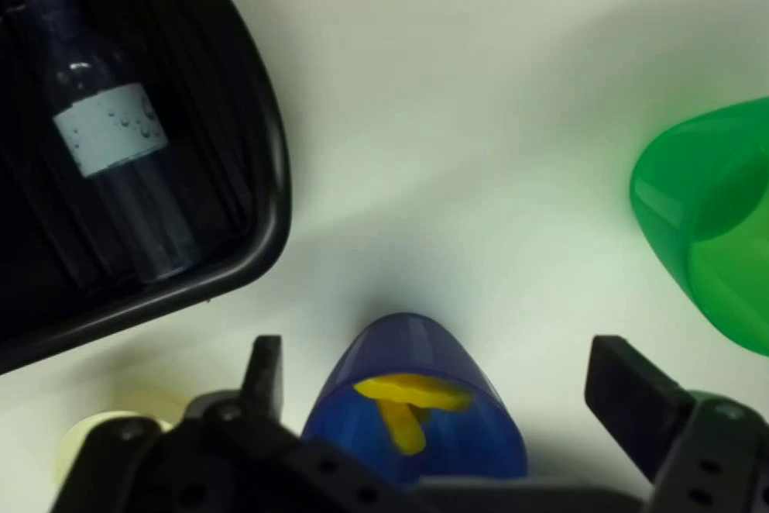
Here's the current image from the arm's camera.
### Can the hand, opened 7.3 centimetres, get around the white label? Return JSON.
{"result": true}

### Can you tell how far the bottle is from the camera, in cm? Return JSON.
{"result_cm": 23.0}

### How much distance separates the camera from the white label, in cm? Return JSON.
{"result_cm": 21.1}

